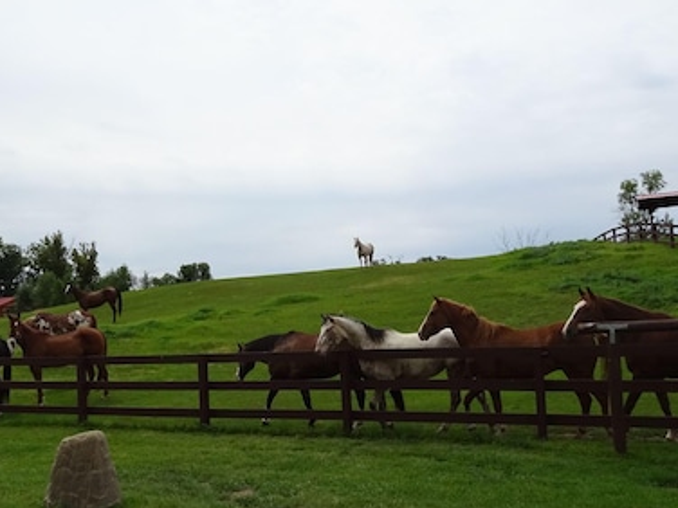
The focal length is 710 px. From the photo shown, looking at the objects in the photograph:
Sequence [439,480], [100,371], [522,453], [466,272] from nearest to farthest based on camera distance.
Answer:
1. [439,480]
2. [522,453]
3. [100,371]
4. [466,272]

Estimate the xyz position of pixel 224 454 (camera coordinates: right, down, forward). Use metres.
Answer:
(-1.40, 2.48, 8.53)

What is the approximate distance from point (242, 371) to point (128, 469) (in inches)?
173

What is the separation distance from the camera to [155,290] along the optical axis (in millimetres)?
41386

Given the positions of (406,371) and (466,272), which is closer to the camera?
(406,371)

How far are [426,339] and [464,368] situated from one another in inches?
31.5

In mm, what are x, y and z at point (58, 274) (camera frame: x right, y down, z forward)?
(-24204, 1748, 59284)

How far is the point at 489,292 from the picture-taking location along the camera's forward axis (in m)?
24.6

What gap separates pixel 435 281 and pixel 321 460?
22.0 metres

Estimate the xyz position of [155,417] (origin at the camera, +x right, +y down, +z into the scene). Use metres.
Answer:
(-3.07, 2.74, 11.55)

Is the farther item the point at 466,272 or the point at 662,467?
the point at 466,272

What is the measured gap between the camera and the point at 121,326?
24856 mm

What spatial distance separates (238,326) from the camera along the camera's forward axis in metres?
23.3

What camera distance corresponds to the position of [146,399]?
15.1 metres

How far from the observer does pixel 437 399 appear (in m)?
13.2

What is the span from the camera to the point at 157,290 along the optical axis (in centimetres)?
4140

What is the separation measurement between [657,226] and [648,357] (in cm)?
2676

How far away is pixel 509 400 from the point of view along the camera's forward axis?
12.9 metres

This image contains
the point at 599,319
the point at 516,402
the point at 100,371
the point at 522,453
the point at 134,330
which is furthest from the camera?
the point at 134,330

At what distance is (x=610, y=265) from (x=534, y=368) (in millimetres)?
19459

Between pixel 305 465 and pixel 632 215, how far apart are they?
266 feet

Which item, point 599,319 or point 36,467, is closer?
point 36,467

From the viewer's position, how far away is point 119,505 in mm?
5849
